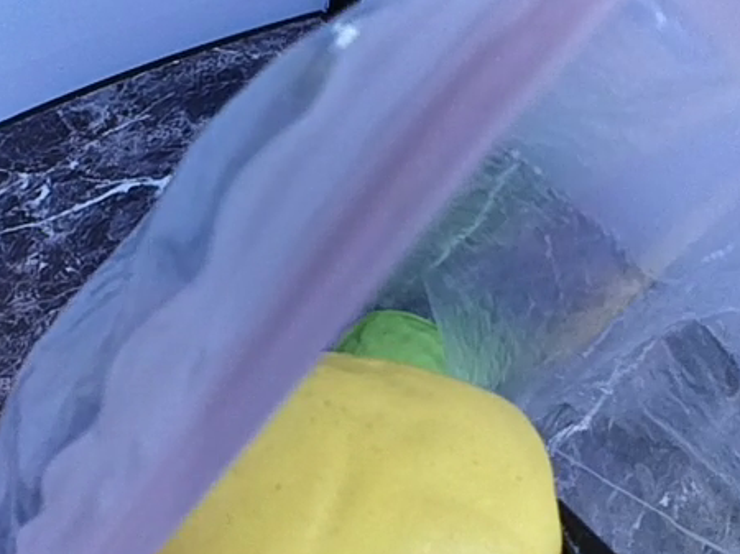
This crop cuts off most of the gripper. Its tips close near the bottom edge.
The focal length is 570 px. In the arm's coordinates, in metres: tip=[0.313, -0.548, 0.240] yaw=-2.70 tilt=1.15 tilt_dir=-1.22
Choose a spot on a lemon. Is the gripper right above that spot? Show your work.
Lemon: at (390, 503)
Going straight down, the gripper lands at: (359, 534)
Offset right in the image ≈ -0.003 m
Offset up in the image ≈ -0.003 m
Image right, in the arm's axes = (cos(yaw), sin(yaw)) = (cos(-2.70), sin(-2.70)) = (-0.904, -0.427)
Image up, in the arm's axes = (-sin(yaw), cos(yaw)) = (0.427, -0.904)
Move = offset right × image right + offset up × image up = -0.003 × (-0.904, -0.427) + (-0.003) × (0.427, -0.904) = (0.001, 0.004) m
Target = tip + move = (0.313, -0.548) + (0.001, 0.004) = (0.314, -0.544) m
Distance to move = √(0.001² + 0.004²) = 0.004 m
Lined up (within 0.02 m)? 0.004 < 0.02, so yes
